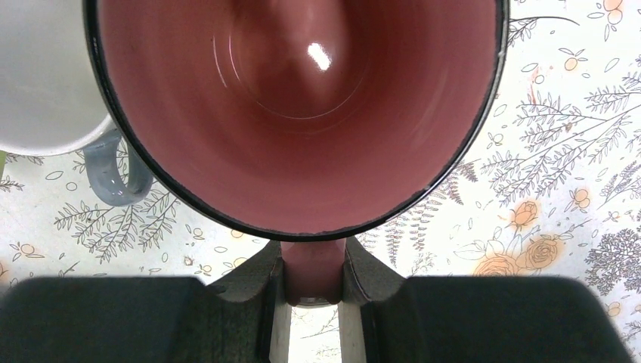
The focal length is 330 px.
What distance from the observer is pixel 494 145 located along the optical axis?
0.734 feet

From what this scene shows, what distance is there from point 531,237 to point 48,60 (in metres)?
0.342

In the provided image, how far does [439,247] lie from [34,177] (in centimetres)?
27.6

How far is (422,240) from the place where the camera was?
240 millimetres

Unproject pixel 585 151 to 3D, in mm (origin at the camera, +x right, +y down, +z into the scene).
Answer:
(190, -24, 232)

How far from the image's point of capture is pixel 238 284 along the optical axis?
0.076 m

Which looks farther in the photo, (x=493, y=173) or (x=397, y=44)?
(x=493, y=173)

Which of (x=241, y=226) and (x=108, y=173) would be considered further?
(x=108, y=173)

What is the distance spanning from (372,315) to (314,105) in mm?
98

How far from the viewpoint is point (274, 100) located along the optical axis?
0.137m

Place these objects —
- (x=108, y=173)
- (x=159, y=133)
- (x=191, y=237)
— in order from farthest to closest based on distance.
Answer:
1. (x=191, y=237)
2. (x=108, y=173)
3. (x=159, y=133)

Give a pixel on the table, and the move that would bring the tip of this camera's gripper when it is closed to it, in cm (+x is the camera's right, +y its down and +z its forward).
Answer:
[574, 113], offset (17.8, -6.8, 7.4)

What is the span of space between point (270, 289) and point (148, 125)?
4.9 cm

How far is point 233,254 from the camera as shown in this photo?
0.228 meters

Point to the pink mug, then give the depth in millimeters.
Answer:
[302,98], 136 millimeters

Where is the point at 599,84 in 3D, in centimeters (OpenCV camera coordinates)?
(18.9, -6.8, 21.9)

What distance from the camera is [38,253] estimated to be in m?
0.215

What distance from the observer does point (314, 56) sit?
132mm

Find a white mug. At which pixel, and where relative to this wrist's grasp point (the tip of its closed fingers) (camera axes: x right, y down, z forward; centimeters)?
[41, 83], offset (-15.7, -7.6, 3.3)

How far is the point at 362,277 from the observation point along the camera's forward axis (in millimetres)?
83
